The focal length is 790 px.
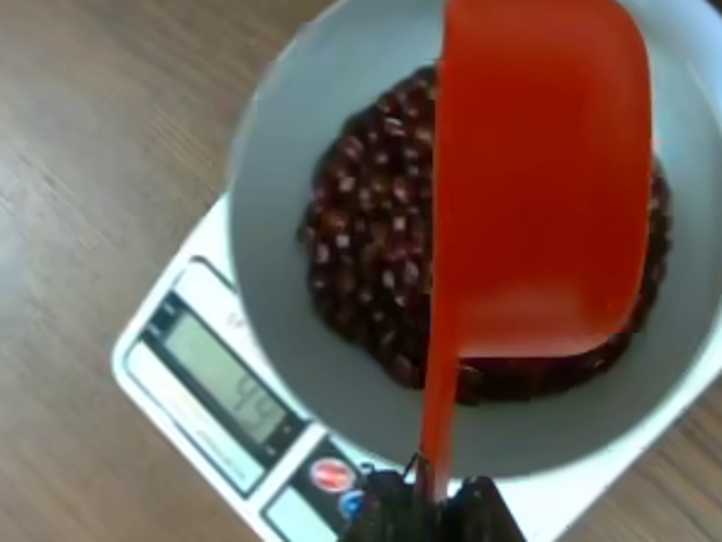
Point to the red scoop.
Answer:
(540, 154)

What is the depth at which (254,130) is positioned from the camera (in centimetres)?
19.7

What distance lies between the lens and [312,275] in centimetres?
21.6

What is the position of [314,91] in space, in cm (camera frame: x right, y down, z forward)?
(-1.1, -4.7, 20.4)

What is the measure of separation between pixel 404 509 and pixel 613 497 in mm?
192

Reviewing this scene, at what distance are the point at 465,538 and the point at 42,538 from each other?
300mm

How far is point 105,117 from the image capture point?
1.027 feet

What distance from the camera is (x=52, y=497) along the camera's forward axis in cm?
32.9

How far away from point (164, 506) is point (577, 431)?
0.18 m

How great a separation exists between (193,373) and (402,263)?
0.337ft

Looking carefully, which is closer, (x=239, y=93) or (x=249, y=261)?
(x=249, y=261)

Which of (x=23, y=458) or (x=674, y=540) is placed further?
(x=23, y=458)

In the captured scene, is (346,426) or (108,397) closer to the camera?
(346,426)

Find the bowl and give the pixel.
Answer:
(273, 117)

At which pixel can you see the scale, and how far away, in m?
(215, 385), 0.280 m

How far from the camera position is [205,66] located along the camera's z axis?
0.974ft

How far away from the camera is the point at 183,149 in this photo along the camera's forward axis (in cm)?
30.1

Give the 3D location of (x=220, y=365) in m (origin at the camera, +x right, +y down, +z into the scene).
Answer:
(-0.047, 0.032, 0.278)

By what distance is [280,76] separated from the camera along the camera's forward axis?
7.60 inches

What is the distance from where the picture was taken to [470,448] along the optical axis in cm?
19.2
